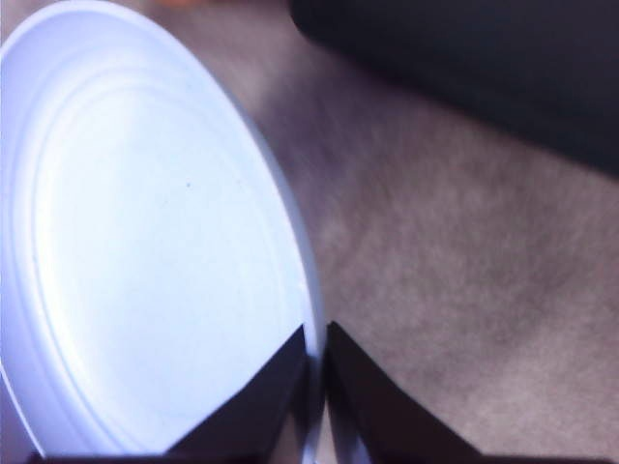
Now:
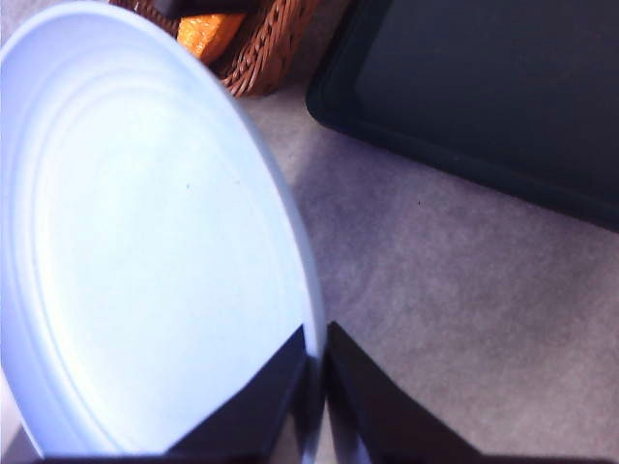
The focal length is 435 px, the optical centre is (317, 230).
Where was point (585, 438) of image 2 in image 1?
[597, 442]
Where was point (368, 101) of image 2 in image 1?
[368, 10]
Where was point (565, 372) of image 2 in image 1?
[583, 368]
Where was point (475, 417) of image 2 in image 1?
[472, 407]
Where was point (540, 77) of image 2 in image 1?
out of view
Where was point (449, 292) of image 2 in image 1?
[453, 264]
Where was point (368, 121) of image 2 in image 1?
[367, 39]
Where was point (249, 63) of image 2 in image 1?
out of view
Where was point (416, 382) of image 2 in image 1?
[407, 362]
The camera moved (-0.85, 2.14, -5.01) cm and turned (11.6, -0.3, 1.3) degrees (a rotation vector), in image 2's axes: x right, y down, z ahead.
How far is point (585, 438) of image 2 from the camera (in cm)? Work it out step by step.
Match in image 1: (597, 442)
Lens distortion: small
Corrected for the turn = (597, 442) rotated by (-11.6, 0.3, -1.3) degrees = (644, 558)
Parallax in y = 558 - 438 = 120 px
Pixels from centre = 558 - 230 = 328 px
Depth = (focal length × move down - pixels from centre × move ahead) / parallax = (435 × 2.14 - 328 × (-5.01)) / 120 = (930.9 - (-1643.28)) / 120 = 2574.18 / 120 = 21.5 cm
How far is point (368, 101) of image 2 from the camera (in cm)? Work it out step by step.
Match in image 1: (368, 10)
Lens distortion: small
Corrected for the turn = (368, 10) rotated by (-11.6, 0.3, -1.3) degrees = (363, 110)
Parallax in y = 110 - 101 = 9 px, too small to triangulate
Estimated depth ≈ 30.7 cm
